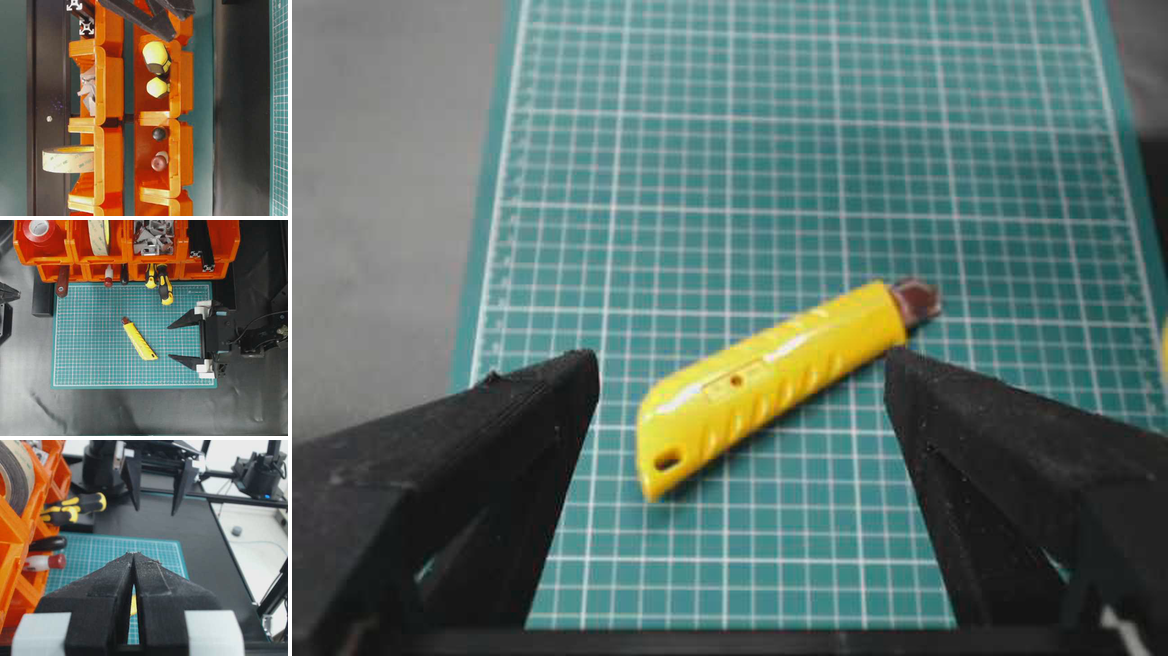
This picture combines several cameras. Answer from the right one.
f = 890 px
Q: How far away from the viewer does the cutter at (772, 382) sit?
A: 32.3 centimetres.
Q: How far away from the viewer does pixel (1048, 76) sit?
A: 40.6 centimetres.
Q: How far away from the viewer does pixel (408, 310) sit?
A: 34.9 centimetres.
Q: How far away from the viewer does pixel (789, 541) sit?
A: 31.9 centimetres.
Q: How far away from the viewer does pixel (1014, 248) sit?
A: 37.0 centimetres.
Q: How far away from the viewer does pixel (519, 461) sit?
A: 11.0 centimetres.
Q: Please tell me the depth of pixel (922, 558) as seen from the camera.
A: 31.9 centimetres.
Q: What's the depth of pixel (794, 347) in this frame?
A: 32.6 centimetres.
